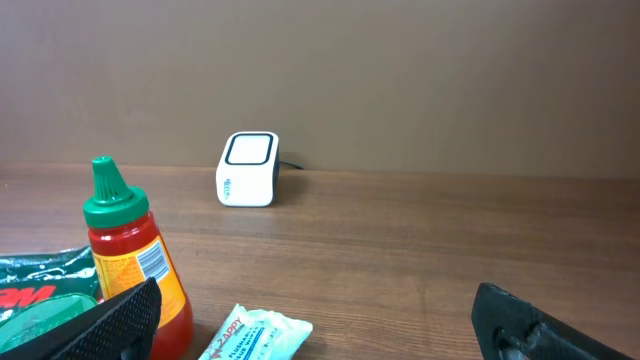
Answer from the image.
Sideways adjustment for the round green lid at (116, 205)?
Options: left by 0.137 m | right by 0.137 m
left by 0.137 m
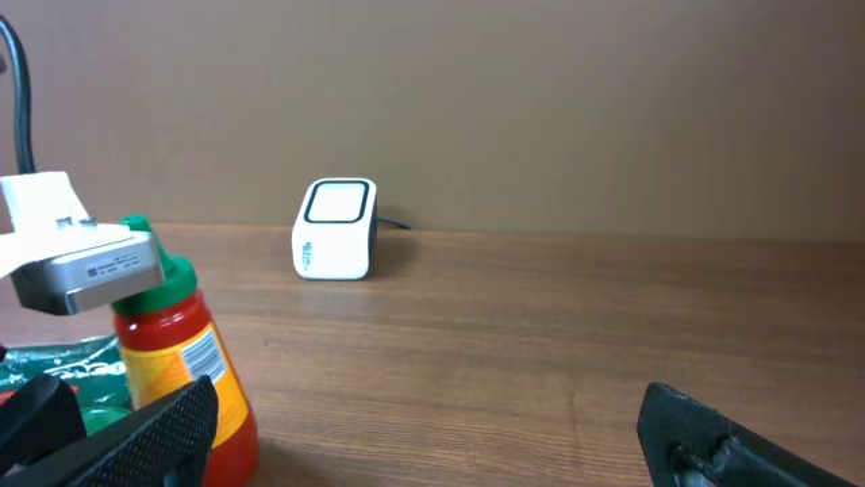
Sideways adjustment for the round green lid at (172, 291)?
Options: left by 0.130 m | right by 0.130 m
left by 0.130 m
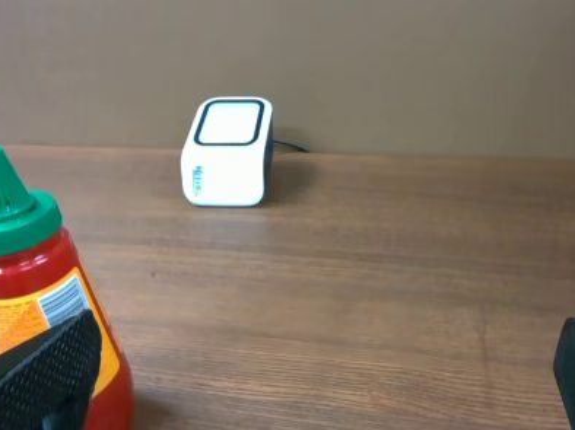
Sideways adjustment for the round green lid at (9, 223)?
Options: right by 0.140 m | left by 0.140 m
left by 0.140 m
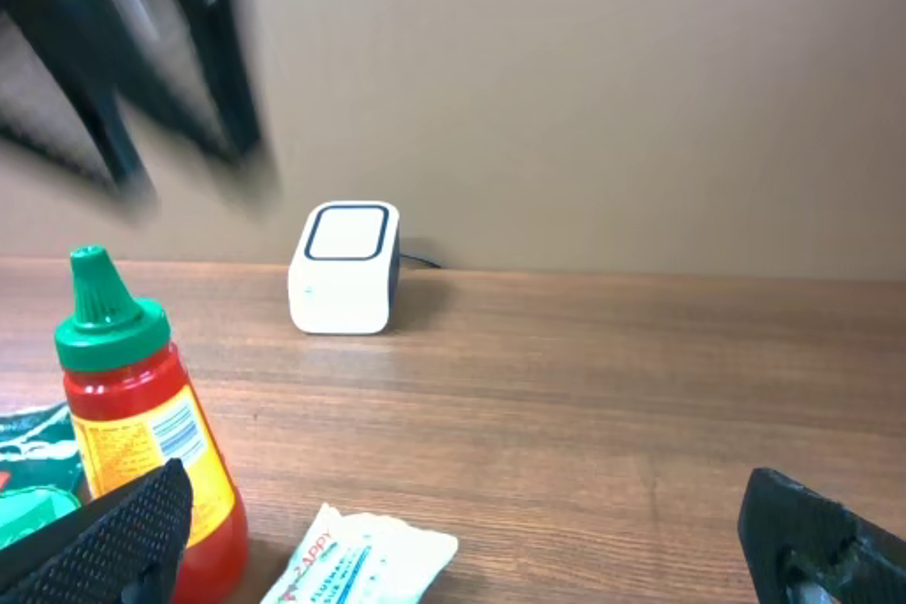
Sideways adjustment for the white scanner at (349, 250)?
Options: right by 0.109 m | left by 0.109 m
left by 0.109 m
